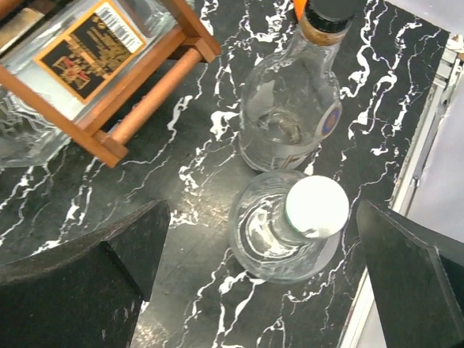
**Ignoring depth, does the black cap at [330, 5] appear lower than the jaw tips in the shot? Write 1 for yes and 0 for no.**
0.

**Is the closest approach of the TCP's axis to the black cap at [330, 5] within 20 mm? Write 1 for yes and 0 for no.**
0

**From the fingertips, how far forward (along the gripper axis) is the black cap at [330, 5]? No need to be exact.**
It's 107 mm.

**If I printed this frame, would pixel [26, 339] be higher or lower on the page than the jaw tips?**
Pixel [26, 339] is lower in the frame.

